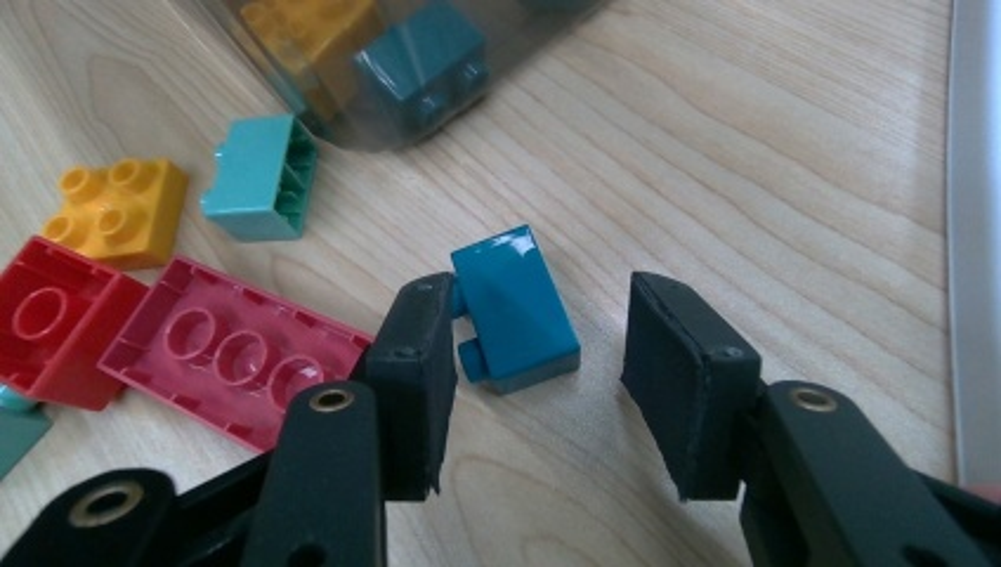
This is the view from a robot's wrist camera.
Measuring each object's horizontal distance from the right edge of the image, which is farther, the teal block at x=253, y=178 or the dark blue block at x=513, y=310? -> the teal block
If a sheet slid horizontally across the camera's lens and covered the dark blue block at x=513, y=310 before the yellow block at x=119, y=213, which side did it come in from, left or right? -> right
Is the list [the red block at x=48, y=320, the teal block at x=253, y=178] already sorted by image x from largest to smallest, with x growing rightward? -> no
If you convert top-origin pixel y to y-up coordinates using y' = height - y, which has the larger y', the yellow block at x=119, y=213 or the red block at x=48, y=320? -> the yellow block
